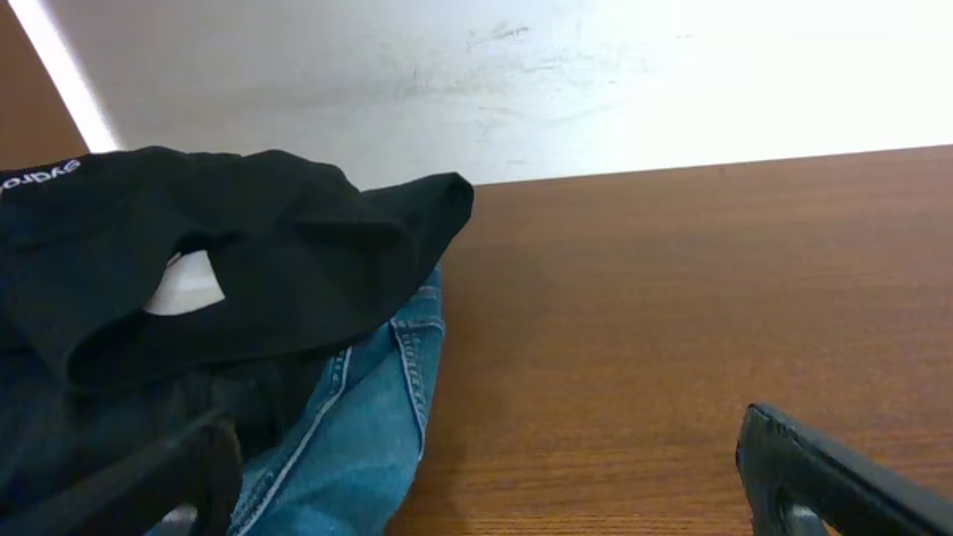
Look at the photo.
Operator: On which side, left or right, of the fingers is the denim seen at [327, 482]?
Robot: left
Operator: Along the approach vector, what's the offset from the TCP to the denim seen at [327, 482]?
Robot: 3.4 in
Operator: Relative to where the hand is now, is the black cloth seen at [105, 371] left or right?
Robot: left
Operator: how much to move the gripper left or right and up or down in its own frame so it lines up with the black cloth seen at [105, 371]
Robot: 5.2 in to the left, 1.7 in down
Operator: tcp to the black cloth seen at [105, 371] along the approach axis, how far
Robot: 2.7 in
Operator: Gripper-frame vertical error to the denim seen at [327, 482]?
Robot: 4.6 in down
